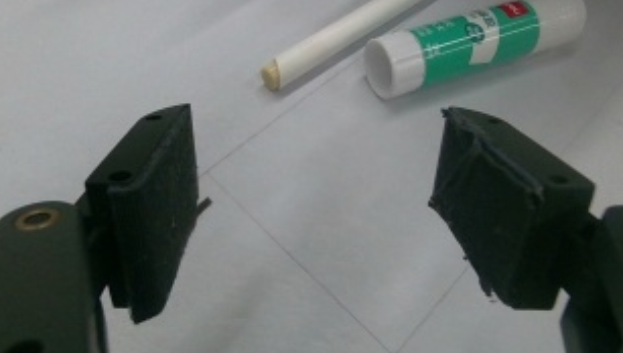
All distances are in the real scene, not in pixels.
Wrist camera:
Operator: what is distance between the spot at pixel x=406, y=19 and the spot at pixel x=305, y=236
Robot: Somewhere around 126 millimetres.
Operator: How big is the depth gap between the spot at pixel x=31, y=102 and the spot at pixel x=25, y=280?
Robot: Roughly 116 millimetres farther from the camera.
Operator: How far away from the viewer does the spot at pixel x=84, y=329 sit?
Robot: 55 millimetres.
